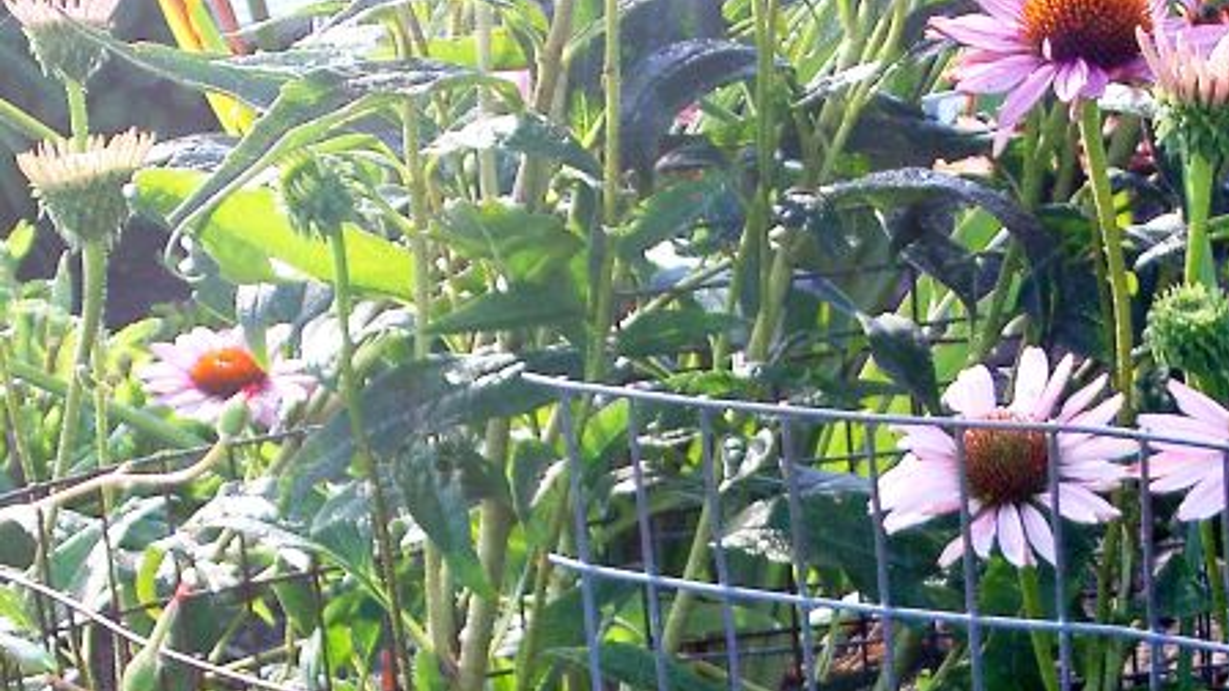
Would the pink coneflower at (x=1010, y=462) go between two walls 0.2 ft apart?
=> No.
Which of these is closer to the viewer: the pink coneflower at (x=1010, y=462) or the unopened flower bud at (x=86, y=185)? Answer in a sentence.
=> In this photo, of the pink coneflower at (x=1010, y=462) and the unopened flower bud at (x=86, y=185), the one closer to the camera is the pink coneflower.
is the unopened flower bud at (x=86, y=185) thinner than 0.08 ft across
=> No.
